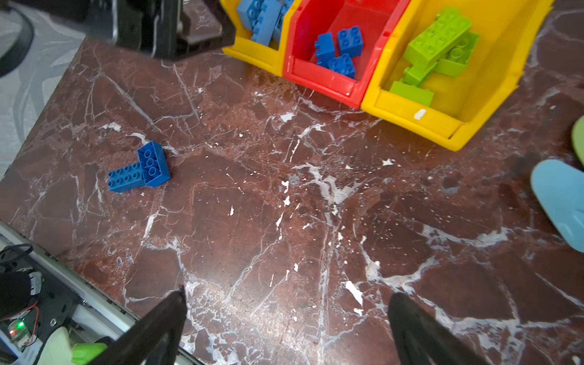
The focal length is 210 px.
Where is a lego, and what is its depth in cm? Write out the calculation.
Position in the image: (349, 38)
Endpoints: (339, 44), (362, 39)
Apparent span = √((362 − 339)² + (44 − 39)²) = 24 px
Real span ≈ 3.3 cm
Depth = focal length × real span / apparent span = 210 × 3.3 / 24 = 28.9 cm
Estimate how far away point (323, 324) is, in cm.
24.5
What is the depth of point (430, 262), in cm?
23.6
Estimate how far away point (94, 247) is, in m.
0.34
